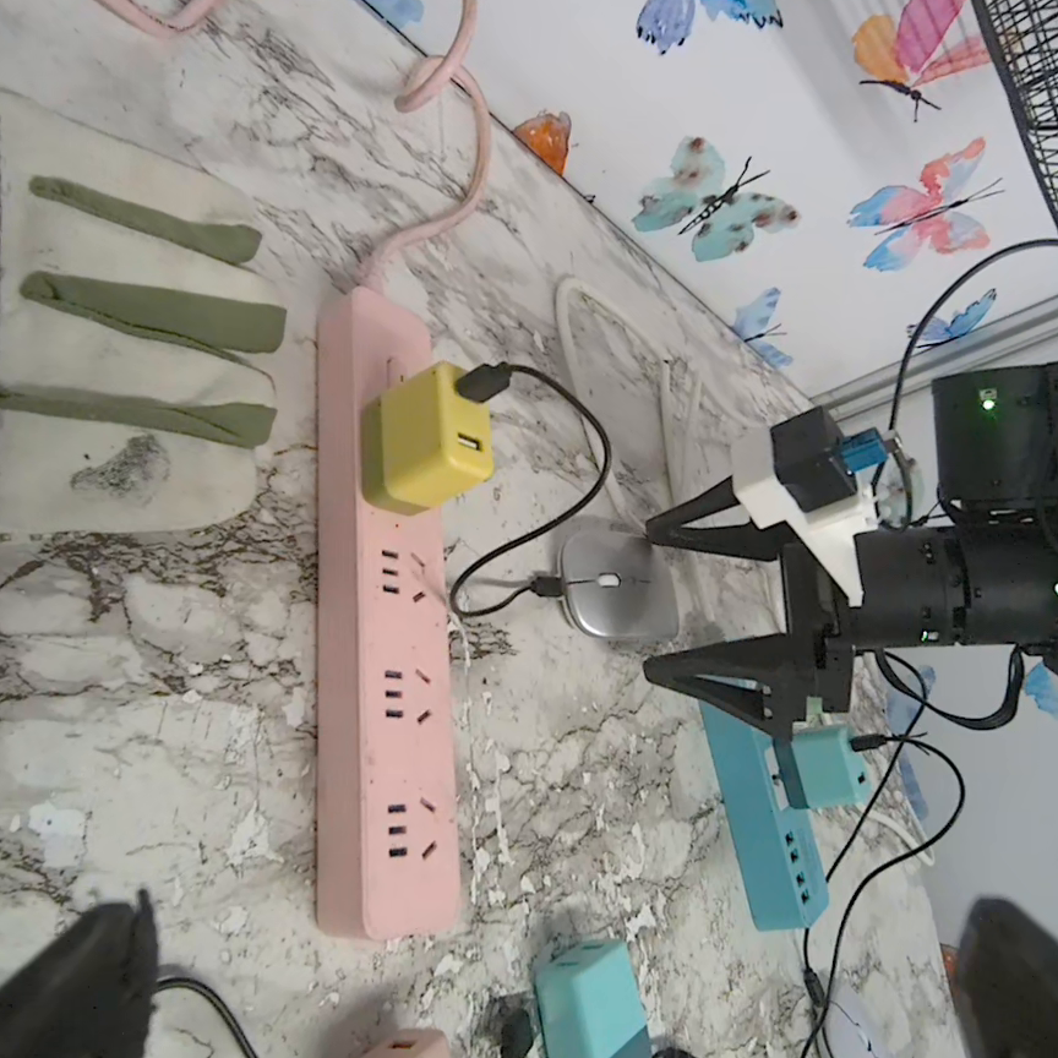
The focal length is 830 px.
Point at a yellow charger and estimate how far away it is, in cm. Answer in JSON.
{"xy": [426, 438], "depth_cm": 28.9}
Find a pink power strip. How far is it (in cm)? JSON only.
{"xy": [386, 704], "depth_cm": 28.6}
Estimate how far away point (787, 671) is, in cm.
36.2
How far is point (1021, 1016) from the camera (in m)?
0.081
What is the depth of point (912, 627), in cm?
37.0
